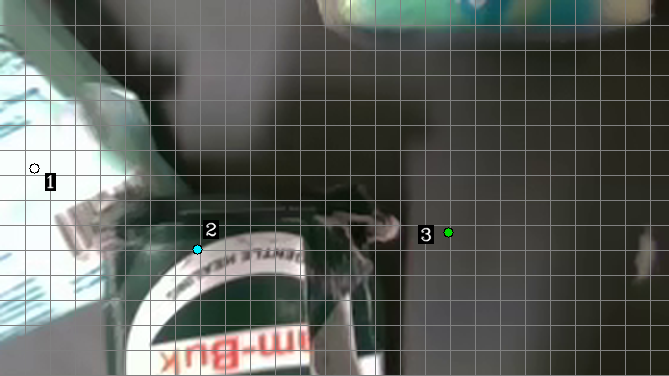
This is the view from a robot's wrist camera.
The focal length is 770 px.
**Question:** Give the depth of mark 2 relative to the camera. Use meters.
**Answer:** Approximately 0.147m.

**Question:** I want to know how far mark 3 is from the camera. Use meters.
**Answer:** Approximately 0.203m.

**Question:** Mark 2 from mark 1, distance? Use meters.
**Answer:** Approximately 0.038m.

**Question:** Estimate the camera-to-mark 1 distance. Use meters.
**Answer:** Approximately 0.151m.

